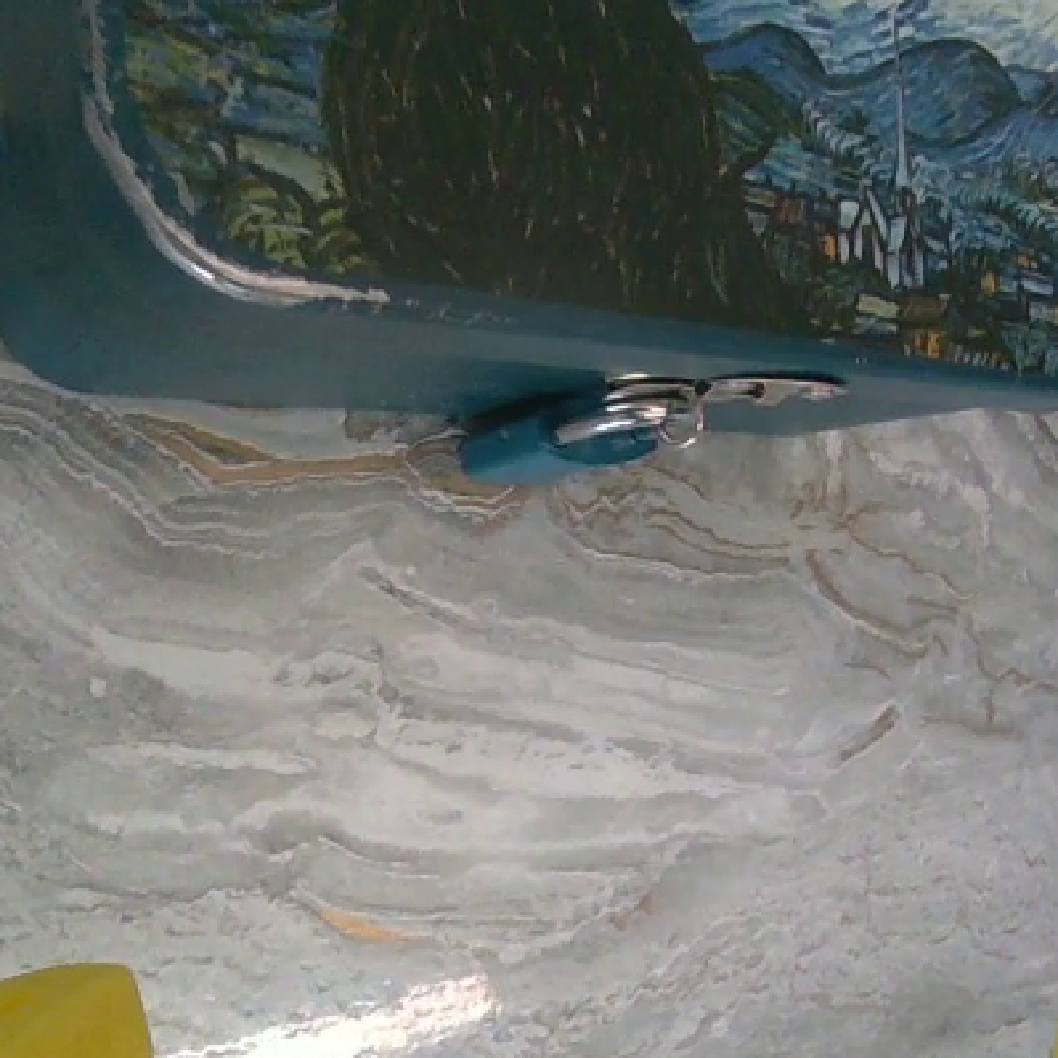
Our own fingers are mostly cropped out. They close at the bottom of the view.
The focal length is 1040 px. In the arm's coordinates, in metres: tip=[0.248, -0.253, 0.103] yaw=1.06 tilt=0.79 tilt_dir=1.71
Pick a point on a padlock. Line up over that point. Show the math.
Padlock: at (560, 433)
Spot straight below the gripper: (247, 856)
Gap right in the picture ≈ 0.039 m
Gap up in the picture ≈ 0.066 m
Picture right, in the arm's axes = (cos(yaw), sin(yaw)) = (cos(1.06), sin(1.06)) = (0.489, 0.872)
Picture up, in the arm's axes = (-sin(yaw), cos(yaw)) = (-0.872, 0.489)
Move = gap right · picture right + gap up · picture up = 0.039 · (0.489, 0.872) + 0.066 · (-0.872, 0.489) = (-0.038, 0.066) m
Goal = tip + move = (0.248, -0.253) + (-0.038, 0.066) = (0.210, -0.187) m
Distance to move = √((-0.038)² + 0.066²) = 0.076 m
Lined up before the move (within 0.02 m)? 0.076 ≥ 0.02, so no
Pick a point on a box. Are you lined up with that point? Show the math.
Box: at (523, 131)
Spot straight below the gripper: (247, 856)
Gap right in the picture ≈ 0.000 m
Gap up in the picture ≈ 0.085 m
Picture right, in the arm's axes = (cos(yaw), sin(yaw)) = (cos(1.06), sin(1.06)) = (0.489, 0.872)
Picture up, in the arm's axes = (-sin(yaw), cos(yaw)) = (-0.872, 0.489)
Move = gap right · picture right + gap up · picture up = 0.000 · (0.489, 0.872) + 0.085 · (-0.872, 0.489) = (-0.074, 0.042) m
Goal = tip + move = (0.248, -0.253) + (-0.074, 0.042) = (0.174, -0.211) m
Distance to move = √((-0.074)² + 0.042²) = 0.085 m
Lined up (within 0.02 m)? 0.085 ≥ 0.02, so no
